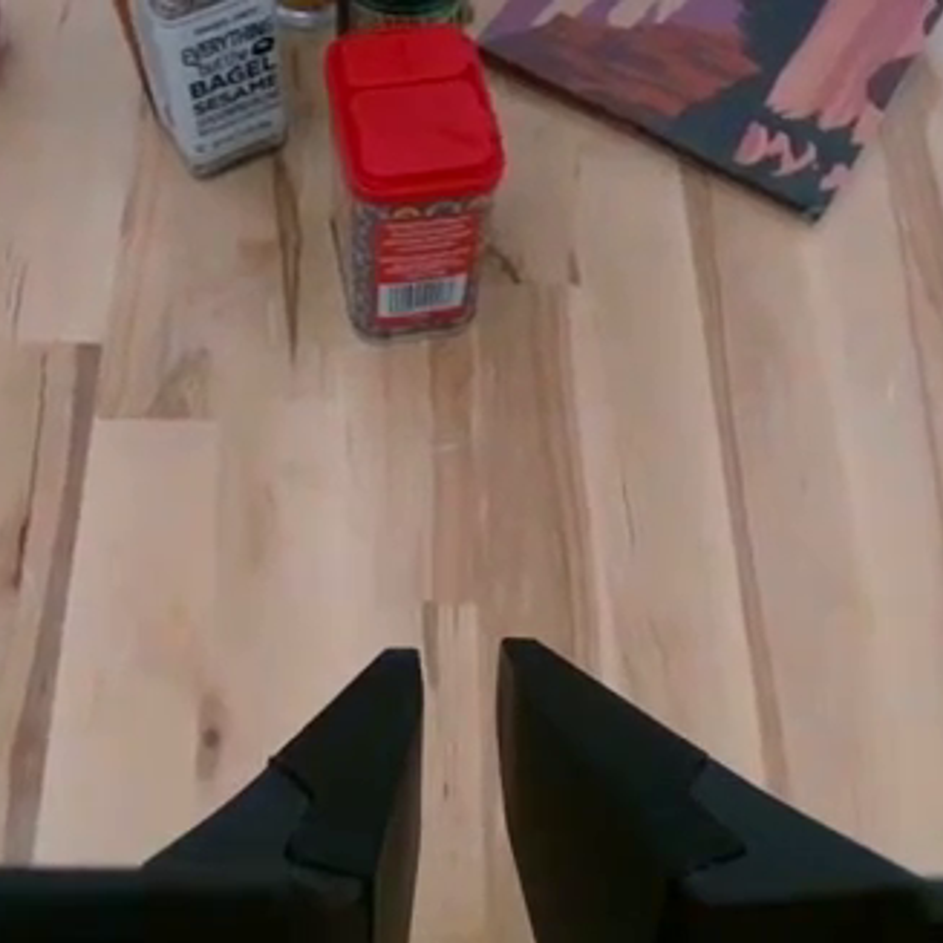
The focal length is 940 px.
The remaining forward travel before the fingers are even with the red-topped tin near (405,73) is 22 centimetres.
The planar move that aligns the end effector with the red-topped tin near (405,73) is 0 centimetres left and 9 centimetres up.
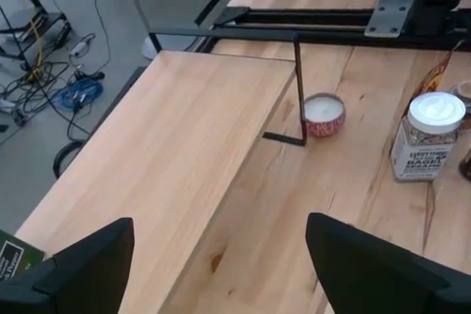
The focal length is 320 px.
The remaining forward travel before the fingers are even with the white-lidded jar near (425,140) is 21 centimetres.
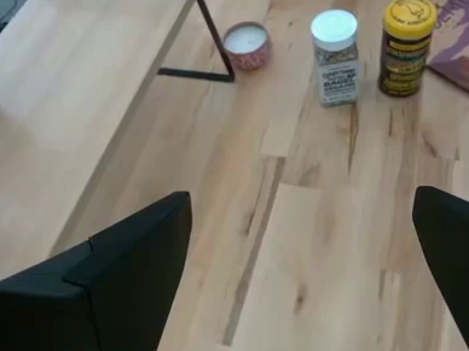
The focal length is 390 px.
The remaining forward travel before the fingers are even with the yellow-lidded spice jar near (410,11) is 29 centimetres.
